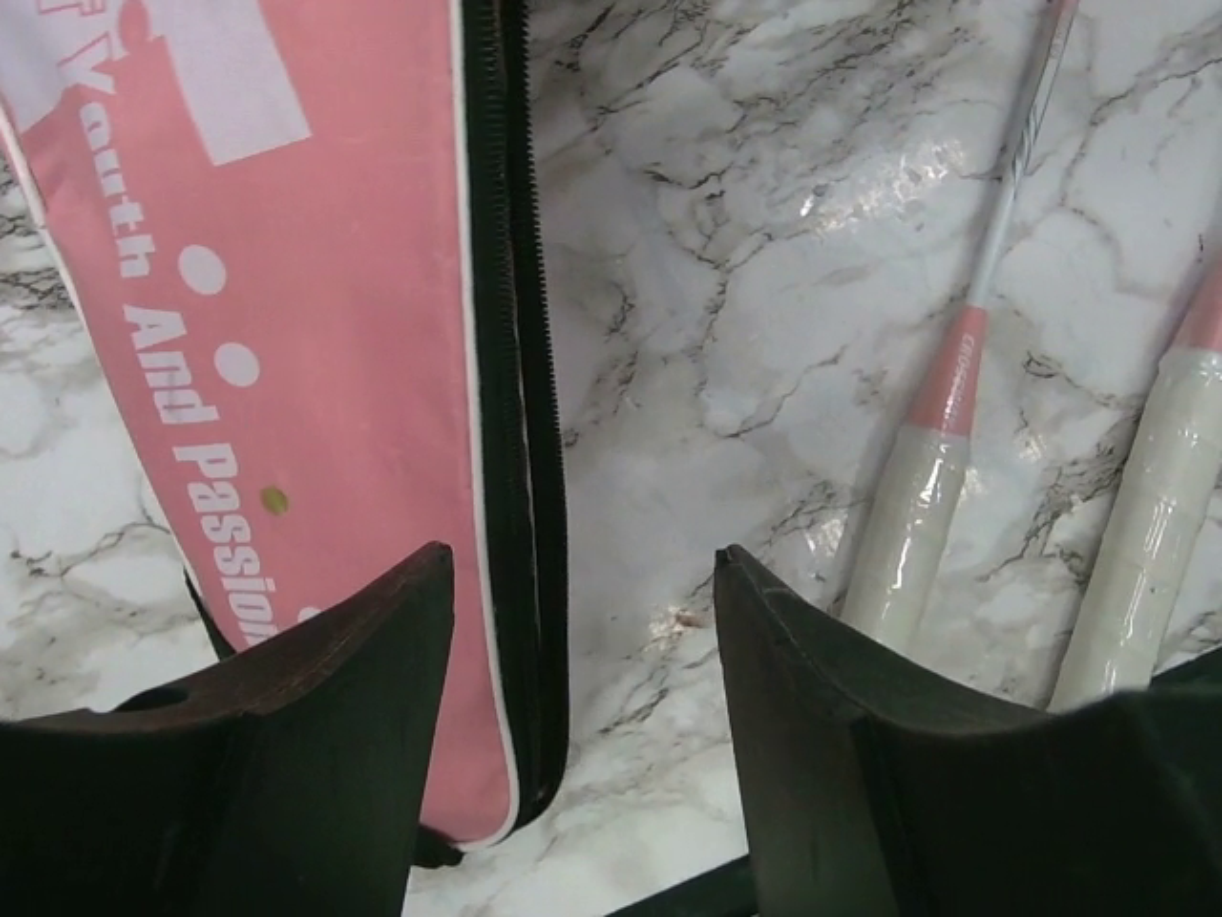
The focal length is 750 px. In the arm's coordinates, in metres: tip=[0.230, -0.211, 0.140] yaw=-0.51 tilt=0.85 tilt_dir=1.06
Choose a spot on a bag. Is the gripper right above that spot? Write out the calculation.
Bag: pixel (281, 190)
Where the gripper would land: (600, 511)
Error right in the picture ≈ -0.068 m
Error up in the picture ≈ 0.081 m
Picture right, in the arm's axes = (cos(yaw), sin(yaw)) = (cos(-0.51), sin(-0.51)) = (0.873, -0.488)
Picture up, in the arm's axes = (-sin(yaw), cos(yaw)) = (0.488, 0.873)
Move = error right * picture right + error up * picture up = -0.068 * (0.873, -0.488) + 0.081 * (0.488, 0.873) = (-0.020, 0.104) m
Goal = tip + move = (0.230, -0.211) + (-0.020, 0.104) = (0.210, -0.107) m
Length of the move = sqrt((-0.020)^2 + 0.104^2) = 0.106 m
Lined up (within 0.02 m)? 0.106 >= 0.02, so no
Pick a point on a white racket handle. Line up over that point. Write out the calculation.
White racket handle: pixel (909, 520)
Where the gripper would land: (600, 511)
Error right in the picture ≈ 0.105 m
Error up in the picture ≈ -0.002 m
Picture right, in the arm's axes = (cos(yaw), sin(yaw)) = (cos(-0.51), sin(-0.51)) = (0.873, -0.488)
Picture up, in the arm's axes = (-sin(yaw), cos(yaw)) = (0.488, 0.873)
Move = error right * picture right + error up * picture up = 0.105 * (0.873, -0.488) + (-0.002) * (0.488, 0.873) = (0.091, -0.053) m
Goal = tip + move = (0.230, -0.211) + (0.091, -0.053) = (0.321, -0.264) m
Length of the move = sqrt(0.091^2 + (-0.053)^2) = 0.105 m
Lined up already (within 0.02 m)? 0.105 >= 0.02, so no
